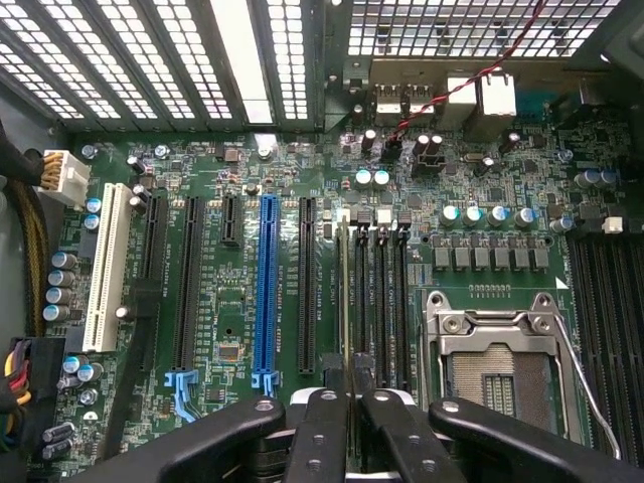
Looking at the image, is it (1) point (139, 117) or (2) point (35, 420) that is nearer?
(2) point (35, 420)

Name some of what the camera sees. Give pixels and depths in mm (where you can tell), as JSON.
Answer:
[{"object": "CPU socket", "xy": [498, 357], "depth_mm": 198}, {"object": "ram", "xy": [344, 303]}]

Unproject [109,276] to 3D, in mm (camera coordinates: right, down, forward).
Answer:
(-106, 15, 197)

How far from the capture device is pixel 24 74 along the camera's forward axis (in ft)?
0.596

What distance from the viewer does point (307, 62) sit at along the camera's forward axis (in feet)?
0.566

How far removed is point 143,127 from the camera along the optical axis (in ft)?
0.744

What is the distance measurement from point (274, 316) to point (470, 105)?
149 mm

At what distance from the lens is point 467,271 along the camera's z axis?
211 mm

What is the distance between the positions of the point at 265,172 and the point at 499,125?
129mm

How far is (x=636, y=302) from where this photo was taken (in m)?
0.206

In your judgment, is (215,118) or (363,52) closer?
(363,52)

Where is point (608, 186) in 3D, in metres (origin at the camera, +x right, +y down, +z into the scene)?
(0.161, -0.034, 0.220)

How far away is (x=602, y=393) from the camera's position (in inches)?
7.60

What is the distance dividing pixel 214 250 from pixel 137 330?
2.20 inches

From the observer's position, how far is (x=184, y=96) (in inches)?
7.77

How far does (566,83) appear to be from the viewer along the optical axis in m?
0.213

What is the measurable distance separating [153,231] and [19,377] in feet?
0.282
